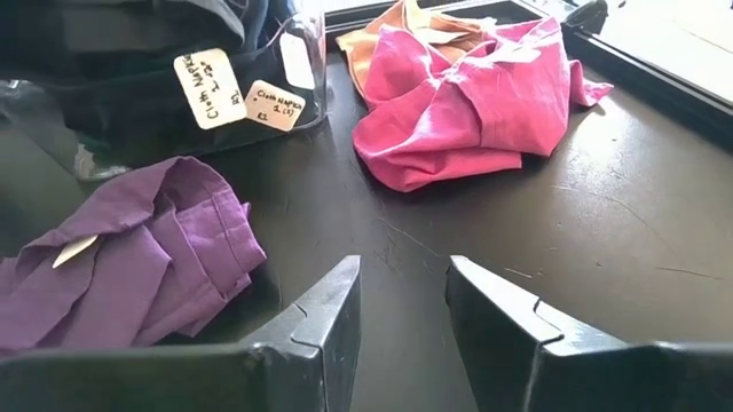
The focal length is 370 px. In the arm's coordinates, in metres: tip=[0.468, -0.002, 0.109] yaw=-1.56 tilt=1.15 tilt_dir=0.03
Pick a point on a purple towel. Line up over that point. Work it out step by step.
Purple towel: pixel (127, 263)
Spot straight below the gripper: (405, 398)
Gap right in the image ≈ -0.150 m
Gap up in the image ≈ 0.057 m
Image right, in the arm's axes = (cos(yaw), sin(yaw)) = (cos(-1.56), sin(-1.56)) = (0.011, -1.000)
Image up, in the arm's axes = (-sin(yaw), cos(yaw)) = (1.000, 0.011)
Move = gap right × image right + gap up × image up = -0.150 × (0.011, -1.000) + 0.057 × (1.000, 0.011) = (0.055, 0.151) m
Goal = tip + move = (0.468, -0.002) + (0.055, 0.151) = (0.523, 0.149) m
Length of the move = √(0.055² + 0.151²) = 0.161 m
Already lined up (within 0.02 m)? 0.161 ≥ 0.02, so no
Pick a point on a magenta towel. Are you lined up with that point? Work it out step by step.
Magenta towel: pixel (458, 96)
Spot straight below the gripper: (405, 398)
Gap right in the image ≈ 0.050 m
Gap up in the image ≈ 0.191 m
Image right, in the arm's axes = (cos(yaw), sin(yaw)) = (cos(-1.56), sin(-1.56)) = (0.011, -1.000)
Image up, in the arm's axes = (-sin(yaw), cos(yaw)) = (1.000, 0.011)
Move = gap right × image right + gap up × image up = 0.050 × (0.011, -1.000) + 0.191 × (1.000, 0.011) = (0.192, -0.048) m
Goal = tip + move = (0.468, -0.002) + (0.192, -0.048) = (0.660, -0.050) m
Length of the move = √(0.192² + (-0.048)²) = 0.198 m
Lined up (within 0.02 m)? 0.198 ≥ 0.02, so no
